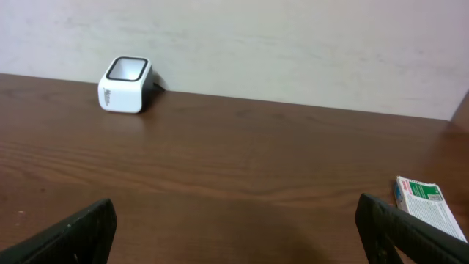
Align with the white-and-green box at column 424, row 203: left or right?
right
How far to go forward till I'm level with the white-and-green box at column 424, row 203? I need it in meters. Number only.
0.188
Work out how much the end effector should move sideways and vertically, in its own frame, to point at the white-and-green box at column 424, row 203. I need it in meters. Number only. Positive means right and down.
0.268, 0.158
